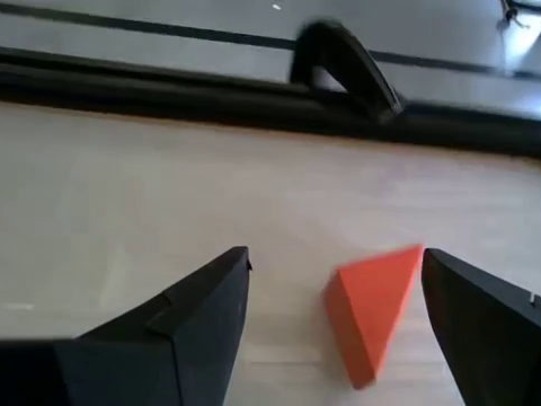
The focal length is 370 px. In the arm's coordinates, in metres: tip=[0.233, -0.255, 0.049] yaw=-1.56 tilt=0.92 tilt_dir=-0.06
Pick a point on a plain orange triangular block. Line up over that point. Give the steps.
Plain orange triangular block: pixel (371, 282)
Where the gripper would land: (316, 318)
Gap right in the image ≈ 0.016 m
Gap up in the image ≈ 0.006 m
Image right, in the arm's axes = (cos(yaw), sin(yaw)) = (cos(-1.56), sin(-1.56)) = (0.011, -1.000)
Image up, in the arm's axes = (-sin(yaw), cos(yaw)) = (1.000, 0.011)
Move = gap right · image right + gap up · image up = 0.016 · (0.011, -1.000) + 0.006 · (1.000, 0.011) = (0.006, -0.016) m
Target = tip + move = (0.233, -0.255) + (0.006, -0.016) = (0.239, -0.271) m
Distance to move = √(0.006² + (-0.016)²) = 0.017 m
Lined up to begin with (within 0.02 m)? 0.017 < 0.02, so yes
